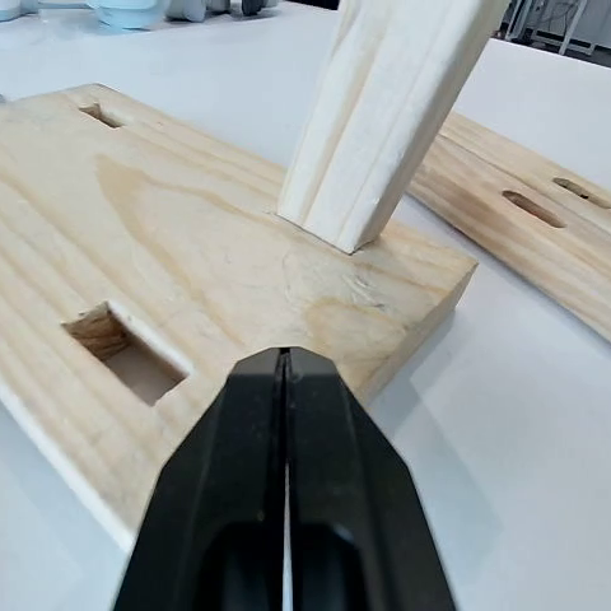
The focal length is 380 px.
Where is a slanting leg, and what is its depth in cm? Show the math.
Location: (404, 57)
Endpoints: (325, 71), (435, 132)
Size in the image = √((435 − 325)² + (132 − 71)²) = 126 px
Real size ≈ 4.1 cm
Distance from the camera = focal length × real size / size in the image = 380 × 4.1 / 126 = 12.4 cm
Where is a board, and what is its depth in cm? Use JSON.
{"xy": [101, 251], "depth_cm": 12.7}
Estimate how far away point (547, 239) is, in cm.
17.0
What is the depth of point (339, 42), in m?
0.122
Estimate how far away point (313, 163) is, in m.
0.142
